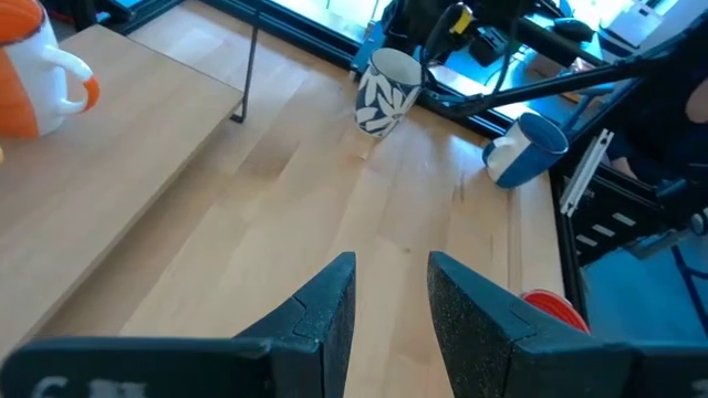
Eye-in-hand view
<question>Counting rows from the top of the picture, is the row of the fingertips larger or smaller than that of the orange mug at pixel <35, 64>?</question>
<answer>Larger</answer>
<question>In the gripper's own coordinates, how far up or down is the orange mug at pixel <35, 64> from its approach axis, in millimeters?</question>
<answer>62 mm up</answer>
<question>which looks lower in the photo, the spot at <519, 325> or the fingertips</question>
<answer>The spot at <519, 325></answer>
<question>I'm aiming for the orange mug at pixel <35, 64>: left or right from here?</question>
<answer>Left</answer>
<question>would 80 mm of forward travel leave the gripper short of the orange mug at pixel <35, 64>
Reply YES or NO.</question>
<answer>YES</answer>
